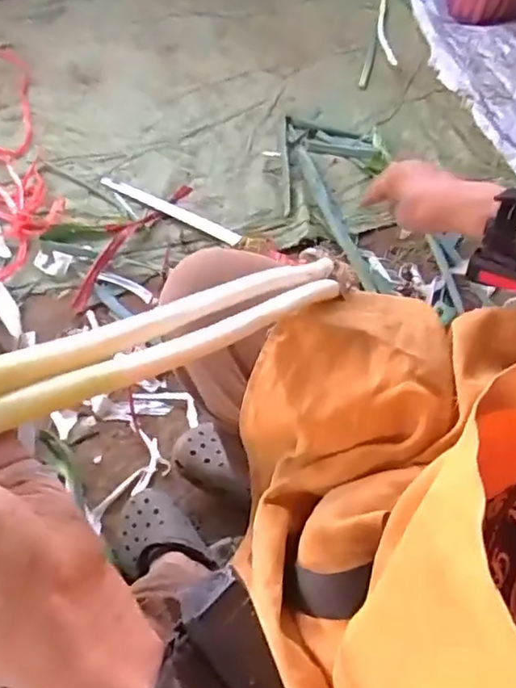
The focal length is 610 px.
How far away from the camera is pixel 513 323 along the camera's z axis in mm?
508

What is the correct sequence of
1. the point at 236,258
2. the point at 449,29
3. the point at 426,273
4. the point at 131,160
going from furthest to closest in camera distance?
1. the point at 449,29
2. the point at 131,160
3. the point at 426,273
4. the point at 236,258

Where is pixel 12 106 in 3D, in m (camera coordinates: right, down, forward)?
(-0.544, -0.535, 1.412)

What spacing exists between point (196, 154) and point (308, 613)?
104.3 cm

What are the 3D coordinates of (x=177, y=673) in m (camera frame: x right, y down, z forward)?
(-0.033, 0.142, 0.272)

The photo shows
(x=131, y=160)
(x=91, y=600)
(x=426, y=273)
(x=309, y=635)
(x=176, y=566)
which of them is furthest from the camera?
(x=131, y=160)

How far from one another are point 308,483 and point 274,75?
1.198 metres

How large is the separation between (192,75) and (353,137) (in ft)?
1.395

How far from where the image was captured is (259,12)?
1503 millimetres

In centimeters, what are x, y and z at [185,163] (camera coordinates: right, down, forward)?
(-14.3, -37.4, 127.0)

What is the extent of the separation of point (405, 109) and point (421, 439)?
107.8cm

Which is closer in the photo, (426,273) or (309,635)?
(309,635)

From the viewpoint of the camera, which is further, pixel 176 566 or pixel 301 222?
pixel 301 222

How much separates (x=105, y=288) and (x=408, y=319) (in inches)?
28.30

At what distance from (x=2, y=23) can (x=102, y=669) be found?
1738 mm

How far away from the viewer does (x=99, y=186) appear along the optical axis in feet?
4.095

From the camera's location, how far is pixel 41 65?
1470 millimetres

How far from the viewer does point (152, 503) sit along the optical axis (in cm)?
84.0

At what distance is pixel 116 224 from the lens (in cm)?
118.8

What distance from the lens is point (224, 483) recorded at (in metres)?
0.838

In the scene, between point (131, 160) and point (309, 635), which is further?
point (131, 160)

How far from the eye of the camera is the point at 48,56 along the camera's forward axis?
4.874 feet

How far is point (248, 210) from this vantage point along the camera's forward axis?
3.988 feet
